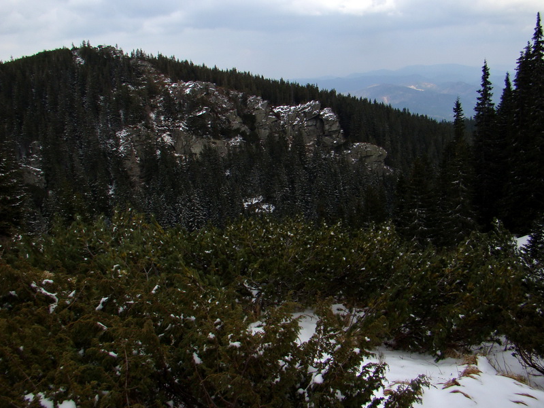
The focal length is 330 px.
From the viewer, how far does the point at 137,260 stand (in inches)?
287

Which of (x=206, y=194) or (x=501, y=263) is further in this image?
(x=206, y=194)

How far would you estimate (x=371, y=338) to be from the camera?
3.63 meters

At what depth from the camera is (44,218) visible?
51.3 m

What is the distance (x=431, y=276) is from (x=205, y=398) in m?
5.46

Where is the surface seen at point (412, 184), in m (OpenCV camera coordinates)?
(12.46, -1.71, 28.55)

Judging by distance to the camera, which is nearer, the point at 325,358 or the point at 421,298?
the point at 325,358

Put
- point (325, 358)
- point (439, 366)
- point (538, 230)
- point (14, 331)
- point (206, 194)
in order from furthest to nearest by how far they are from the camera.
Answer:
point (206, 194), point (538, 230), point (439, 366), point (325, 358), point (14, 331)

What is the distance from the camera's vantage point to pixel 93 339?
314cm

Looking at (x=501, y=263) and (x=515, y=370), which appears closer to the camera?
(x=515, y=370)

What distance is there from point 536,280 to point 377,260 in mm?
3186

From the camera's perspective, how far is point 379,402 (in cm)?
297

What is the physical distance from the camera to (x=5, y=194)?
74.4 feet

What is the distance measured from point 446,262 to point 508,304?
2.49 metres

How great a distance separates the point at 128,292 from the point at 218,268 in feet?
13.1

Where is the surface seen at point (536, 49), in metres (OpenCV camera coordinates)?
(25.44, -14.77, 30.47)

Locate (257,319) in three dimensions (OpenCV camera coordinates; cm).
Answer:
(-30, 240, 682)

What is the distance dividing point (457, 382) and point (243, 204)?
76.2 metres

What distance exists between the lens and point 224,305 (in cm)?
440

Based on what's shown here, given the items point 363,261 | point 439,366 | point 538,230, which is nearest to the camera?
point 439,366

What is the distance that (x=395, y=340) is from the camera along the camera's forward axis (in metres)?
6.53

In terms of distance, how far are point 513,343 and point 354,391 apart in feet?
14.3

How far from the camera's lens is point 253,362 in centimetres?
324
